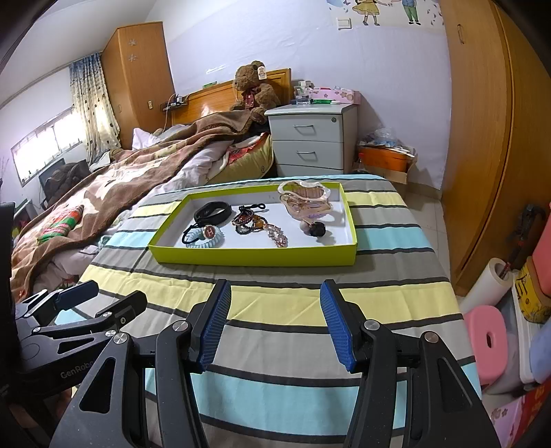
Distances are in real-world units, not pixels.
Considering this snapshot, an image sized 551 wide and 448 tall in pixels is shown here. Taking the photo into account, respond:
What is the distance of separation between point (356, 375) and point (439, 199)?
58.71 inches

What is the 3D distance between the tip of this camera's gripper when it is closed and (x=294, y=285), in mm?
100

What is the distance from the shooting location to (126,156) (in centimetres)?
148.7

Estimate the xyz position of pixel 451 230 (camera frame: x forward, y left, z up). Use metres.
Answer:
(0.794, -0.894, 0.007)

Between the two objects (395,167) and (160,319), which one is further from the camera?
(395,167)

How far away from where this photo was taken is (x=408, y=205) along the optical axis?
1.12 meters

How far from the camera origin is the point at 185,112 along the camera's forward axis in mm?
1770

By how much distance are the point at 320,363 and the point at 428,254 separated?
19.0cm

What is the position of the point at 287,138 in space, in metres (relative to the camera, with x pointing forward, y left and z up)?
(1.015, -0.066, 0.477)

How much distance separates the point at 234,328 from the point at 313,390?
9.7 cm

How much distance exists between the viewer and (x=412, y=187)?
1202 millimetres

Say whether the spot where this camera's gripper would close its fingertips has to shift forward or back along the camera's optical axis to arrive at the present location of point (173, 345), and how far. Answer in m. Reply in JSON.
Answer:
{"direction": "back", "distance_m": 0.066}

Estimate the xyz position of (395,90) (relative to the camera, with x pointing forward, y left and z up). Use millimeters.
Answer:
(910, -732, 853)

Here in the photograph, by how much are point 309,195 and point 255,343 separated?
0.713 ft

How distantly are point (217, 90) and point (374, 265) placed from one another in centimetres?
186.0

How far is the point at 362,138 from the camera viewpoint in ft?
3.86

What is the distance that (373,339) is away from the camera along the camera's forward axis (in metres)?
0.07

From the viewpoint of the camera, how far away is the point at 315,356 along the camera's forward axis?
0.16m

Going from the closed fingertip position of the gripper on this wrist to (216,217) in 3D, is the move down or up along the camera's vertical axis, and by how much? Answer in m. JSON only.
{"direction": "up", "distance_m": 0.058}

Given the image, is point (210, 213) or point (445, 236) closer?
point (210, 213)

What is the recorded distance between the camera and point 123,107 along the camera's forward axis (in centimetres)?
158.6

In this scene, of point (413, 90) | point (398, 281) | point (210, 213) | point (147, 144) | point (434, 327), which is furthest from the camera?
point (147, 144)

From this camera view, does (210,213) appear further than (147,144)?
No

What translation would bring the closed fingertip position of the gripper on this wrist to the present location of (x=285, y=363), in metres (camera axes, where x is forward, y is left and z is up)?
(0.028, -0.009, -0.078)

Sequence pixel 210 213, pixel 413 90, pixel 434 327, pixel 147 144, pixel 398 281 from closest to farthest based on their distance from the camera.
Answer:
pixel 434 327, pixel 398 281, pixel 210 213, pixel 413 90, pixel 147 144

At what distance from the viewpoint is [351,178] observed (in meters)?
0.41

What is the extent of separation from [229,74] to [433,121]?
1.59 metres
